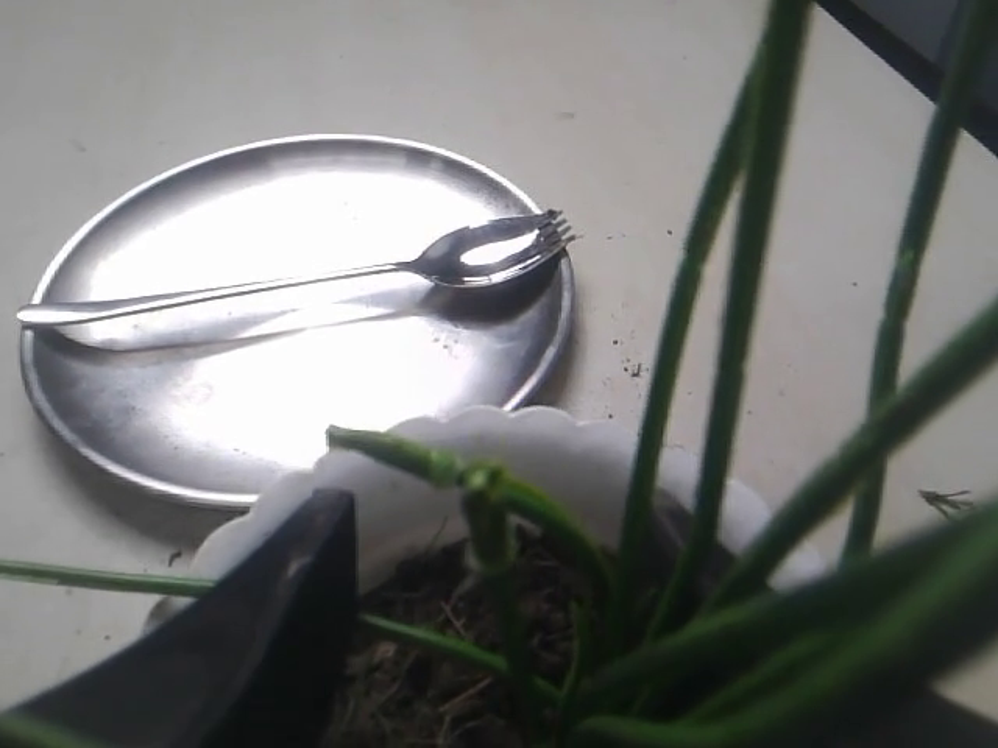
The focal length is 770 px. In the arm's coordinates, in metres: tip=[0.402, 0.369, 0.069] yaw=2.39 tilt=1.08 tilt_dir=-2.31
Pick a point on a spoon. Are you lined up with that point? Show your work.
Spoon: at (314, 281)
Spot straight below the gripper: (496, 738)
Gap right in the image ≈ -0.077 m
Gap up in the image ≈ 0.181 m
Image right, in the arm's axes = (cos(yaw), sin(yaw)) = (cos(2.39), sin(2.39)) = (-0.731, 0.683)
Image up, in the arm's axes = (-sin(yaw), cos(yaw)) = (-0.683, -0.731)
Move = gap right × image right + gap up × image up = -0.077 × (-0.731, 0.683) + 0.181 × (-0.683, -0.731) = (-0.067, -0.185) m
Goal = tip + move = (0.402, 0.369) + (-0.067, -0.185) = (0.335, 0.184) m
Distance to move = √((-0.067)² + (-0.185)²) = 0.197 m
Lined up (within 0.02 m)? 0.197 ≥ 0.02, so no
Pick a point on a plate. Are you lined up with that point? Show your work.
Plate: at (139, 421)
Spot straight below the gripper: (496, 738)
Gap right in the image ≈ -0.125 m
Gap up in the image ≈ 0.105 m
Image right, in the arm's axes = (cos(yaw), sin(yaw)) = (cos(2.39), sin(2.39)) = (-0.731, 0.683)
Image up, in the arm's axes = (-sin(yaw), cos(yaw)) = (-0.683, -0.731)
Move = gap right × image right + gap up × image up = -0.125 × (-0.731, 0.683) + 0.105 × (-0.683, -0.731) = (0.020, -0.162) m
Goal = tip + move = (0.402, 0.369) + (0.020, -0.162) = (0.422, 0.207) m
Distance to move = √(0.020² + (-0.162)²) = 0.163 m
Lined up (within 0.02 m)? 0.163 ≥ 0.02, so no
